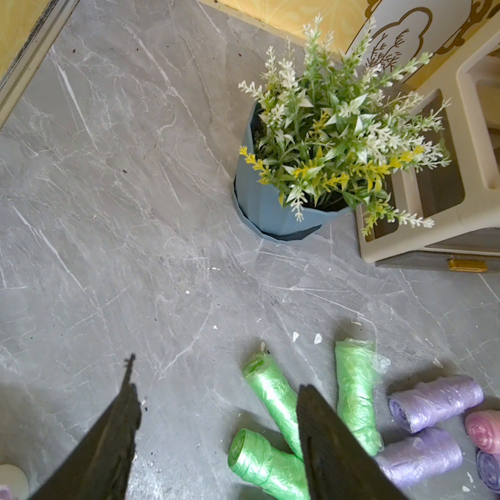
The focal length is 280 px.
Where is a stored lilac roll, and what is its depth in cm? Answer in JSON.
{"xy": [441, 398], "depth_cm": 31.5}
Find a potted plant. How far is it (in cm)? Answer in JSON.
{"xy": [333, 134], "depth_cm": 22.0}
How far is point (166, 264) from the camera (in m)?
0.334
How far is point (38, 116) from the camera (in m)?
0.352
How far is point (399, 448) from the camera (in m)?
0.302
